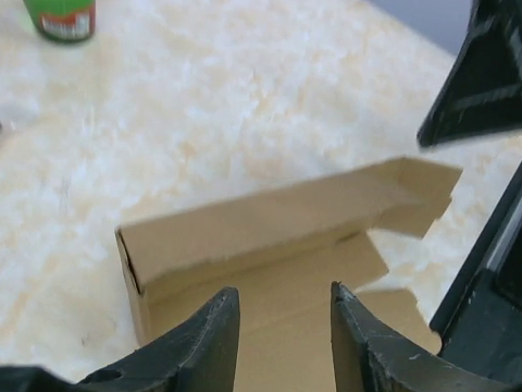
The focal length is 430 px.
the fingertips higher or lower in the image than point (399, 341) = higher
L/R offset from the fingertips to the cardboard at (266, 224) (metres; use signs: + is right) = -0.011
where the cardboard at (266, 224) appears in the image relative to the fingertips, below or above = above
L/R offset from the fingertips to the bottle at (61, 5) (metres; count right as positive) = -0.217
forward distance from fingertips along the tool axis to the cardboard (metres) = 0.099
